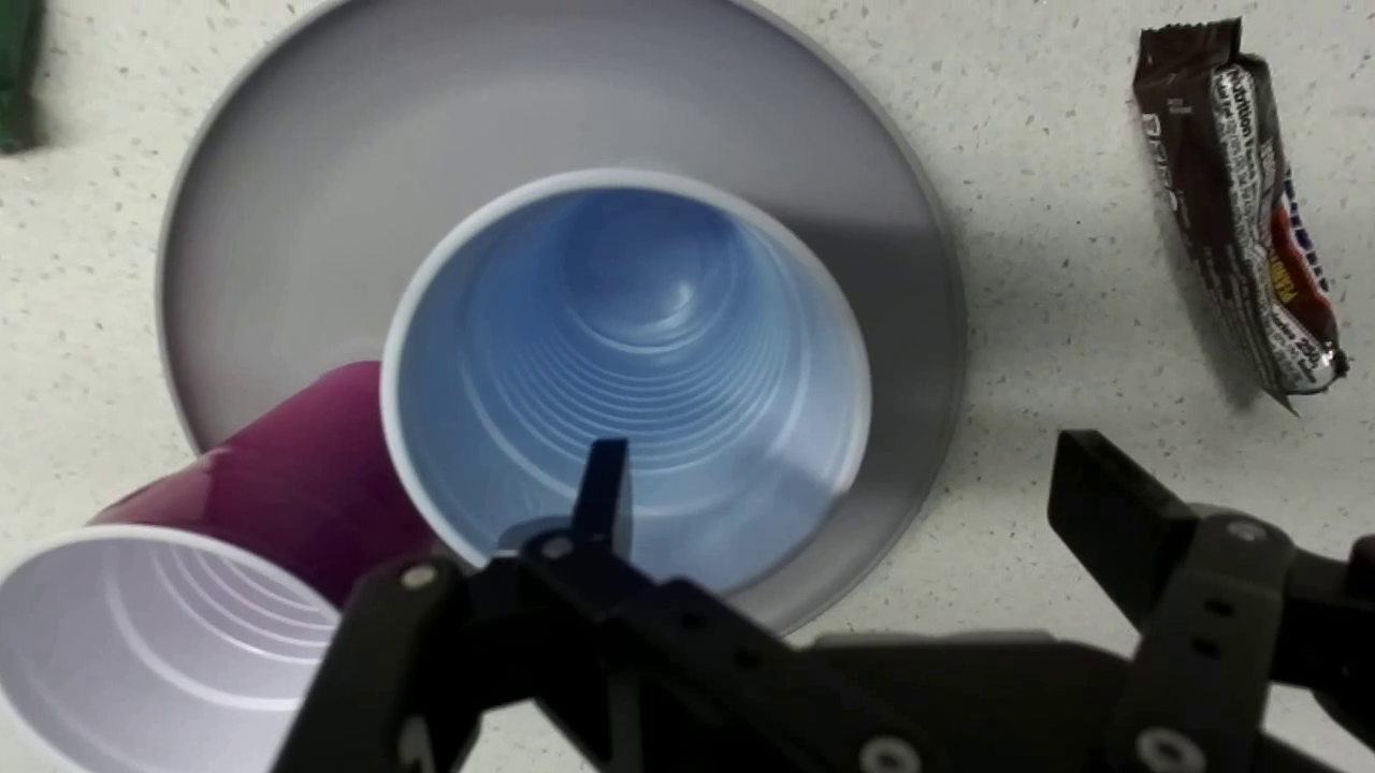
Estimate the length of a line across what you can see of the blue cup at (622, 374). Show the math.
Real size ≈ 9.1 cm
Edges: (386, 348), (870, 402)
Size in pixels = √((870 − 386)² + (402 − 348)²) = 487 px
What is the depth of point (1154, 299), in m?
0.272
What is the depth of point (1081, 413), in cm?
29.1
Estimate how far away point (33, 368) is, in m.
0.275
